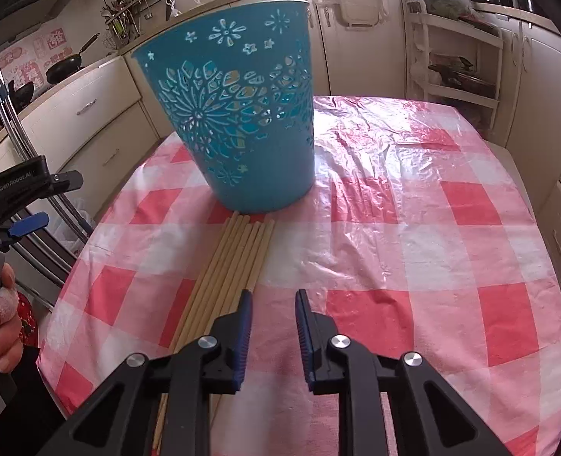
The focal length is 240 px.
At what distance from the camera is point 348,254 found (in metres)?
0.159

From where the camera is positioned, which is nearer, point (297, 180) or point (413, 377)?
point (413, 377)

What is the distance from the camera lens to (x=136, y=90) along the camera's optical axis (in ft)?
3.439

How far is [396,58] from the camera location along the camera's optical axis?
0.739 metres

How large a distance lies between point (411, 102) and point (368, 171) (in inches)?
8.73

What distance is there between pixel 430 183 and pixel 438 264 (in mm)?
90

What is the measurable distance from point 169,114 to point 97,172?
1.196 meters

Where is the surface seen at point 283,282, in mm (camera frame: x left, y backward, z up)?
(-2, -154, -36)

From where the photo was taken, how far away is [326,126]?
28.1cm

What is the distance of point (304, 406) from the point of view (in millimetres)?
99

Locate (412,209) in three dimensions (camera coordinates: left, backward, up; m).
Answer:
(-0.109, -0.173, 0.016)

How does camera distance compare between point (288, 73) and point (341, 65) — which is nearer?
point (288, 73)

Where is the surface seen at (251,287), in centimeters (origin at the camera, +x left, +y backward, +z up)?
(2.0, -15.5, -4.0)

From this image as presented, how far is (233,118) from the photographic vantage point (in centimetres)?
13.0

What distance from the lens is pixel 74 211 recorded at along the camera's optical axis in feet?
1.501

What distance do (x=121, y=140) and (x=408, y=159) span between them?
1407 millimetres

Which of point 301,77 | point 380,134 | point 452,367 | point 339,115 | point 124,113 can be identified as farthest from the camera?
point 124,113

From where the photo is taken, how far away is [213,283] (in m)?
0.162

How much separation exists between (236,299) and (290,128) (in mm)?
121

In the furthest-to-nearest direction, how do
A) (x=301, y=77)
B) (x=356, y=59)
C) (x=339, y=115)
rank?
1. (x=356, y=59)
2. (x=339, y=115)
3. (x=301, y=77)

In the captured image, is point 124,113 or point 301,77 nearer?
point 301,77

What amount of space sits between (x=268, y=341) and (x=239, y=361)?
63mm

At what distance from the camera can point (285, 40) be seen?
104mm
